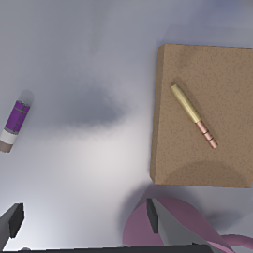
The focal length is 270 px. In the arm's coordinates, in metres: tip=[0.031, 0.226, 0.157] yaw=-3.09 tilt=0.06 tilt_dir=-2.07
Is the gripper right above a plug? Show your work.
Plug: pixel (192, 113)
Where the gripper would land: (86, 156)
Gap right in the image ≈ 0.094 m
Gap up in the image ≈ 0.042 m
Image right, in the arm's axes = (cos(yaw), sin(yaw)) = (cos(-3.09), sin(-3.09)) = (-0.999, -0.052)
Image up, in the arm's axes = (-sin(yaw), cos(yaw)) = (0.052, -0.999)
Move = gap right * image right + gap up * image up = 0.094 * (-0.999, -0.052) + 0.042 * (0.052, -0.999) = (-0.092, -0.047) m
Goal = tip + move = (0.031, 0.226) + (-0.092, -0.047) = (-0.061, 0.179) m
Length of the move = sqrt((-0.092)^2 + (-0.047)^2) = 0.103 m
Lined up (within 0.02 m)? 0.103 >= 0.02, so no
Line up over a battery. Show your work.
Battery: pixel (12, 127)
Where the gripper would land: (86, 156)
Gap right in the image ≈ -0.067 m
Gap up in the image ≈ 0.035 m
Image right, in the arm's axes = (cos(yaw), sin(yaw)) = (cos(-3.09), sin(-3.09)) = (-0.999, -0.052)
Image up, in the arm's axes = (-sin(yaw), cos(yaw)) = (0.052, -0.999)
Move = gap right * image right + gap up * image up = -0.067 * (-0.999, -0.052) + 0.035 * (0.052, -0.999) = (0.069, -0.031) m
Goal = tip + move = (0.031, 0.226) + (0.069, -0.031) = (0.100, 0.195) m
Length of the move = sqrt(0.069^2 + (-0.031)^2) = 0.076 m
Lined up before the move (within 0.02 m)? 0.076 >= 0.02, so no
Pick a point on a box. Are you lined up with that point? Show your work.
Box: pixel (221, 110)
Where the gripper would land: (86, 156)
Gap right in the image ≈ 0.125 m
Gap up in the image ≈ 0.042 m
Image right, in the arm's axes = (cos(yaw), sin(yaw)) = (cos(-3.09), sin(-3.09)) = (-0.999, -0.052)
Image up, in the arm's axes = (-sin(yaw), cos(yaw)) = (0.052, -0.999)
Move = gap right * image right + gap up * image up = 0.125 * (-0.999, -0.052) + 0.042 * (0.052, -0.999) = (-0.123, -0.048) m
Goal = tip + move = (0.031, 0.226) + (-0.123, -0.048) = (-0.092, 0.178) m
Length of the move = sqrt((-0.123)^2 + (-0.048)^2) = 0.132 m
Lined up (within 0.02 m)? 0.132 >= 0.02, so no
